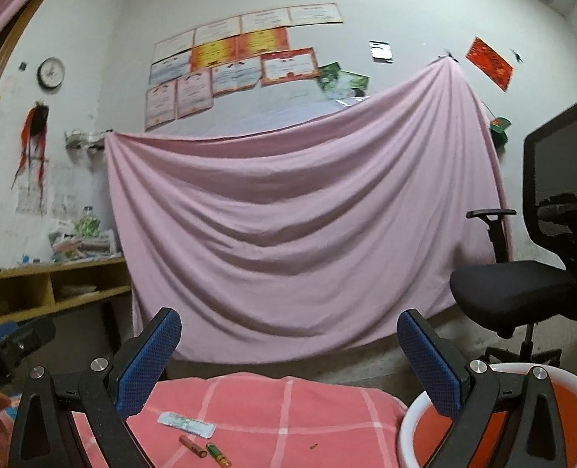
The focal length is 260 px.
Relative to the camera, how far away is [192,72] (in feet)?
3.633

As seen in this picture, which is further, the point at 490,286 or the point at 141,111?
the point at 141,111

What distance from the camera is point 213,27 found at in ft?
3.626

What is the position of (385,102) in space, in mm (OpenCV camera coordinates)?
(428, -583, 981)

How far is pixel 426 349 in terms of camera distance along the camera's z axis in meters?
0.079

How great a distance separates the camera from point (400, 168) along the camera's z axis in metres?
0.963

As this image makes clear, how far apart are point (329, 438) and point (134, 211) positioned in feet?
3.757

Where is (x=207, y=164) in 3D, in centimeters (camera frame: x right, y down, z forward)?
(-33.6, -29.0, 101.8)

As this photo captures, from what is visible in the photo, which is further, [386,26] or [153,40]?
[153,40]

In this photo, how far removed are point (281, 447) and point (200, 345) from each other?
88.3cm

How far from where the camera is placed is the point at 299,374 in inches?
40.76

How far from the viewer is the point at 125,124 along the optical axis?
113.7cm

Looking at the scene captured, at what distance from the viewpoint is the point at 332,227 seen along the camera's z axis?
0.988 meters

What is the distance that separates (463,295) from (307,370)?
74.0cm

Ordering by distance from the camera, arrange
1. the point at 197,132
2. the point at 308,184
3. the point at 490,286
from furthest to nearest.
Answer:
the point at 197,132 → the point at 308,184 → the point at 490,286

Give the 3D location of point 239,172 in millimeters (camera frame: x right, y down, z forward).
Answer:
(-193, -246, 1000)

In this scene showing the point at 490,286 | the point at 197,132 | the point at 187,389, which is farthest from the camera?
the point at 197,132

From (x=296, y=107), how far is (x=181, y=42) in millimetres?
891

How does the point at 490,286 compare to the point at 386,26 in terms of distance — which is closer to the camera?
the point at 490,286

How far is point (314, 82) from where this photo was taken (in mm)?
1047

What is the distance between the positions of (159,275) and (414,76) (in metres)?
1.494

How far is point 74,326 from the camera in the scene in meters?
0.875

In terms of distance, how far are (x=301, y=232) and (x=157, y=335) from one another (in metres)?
0.917
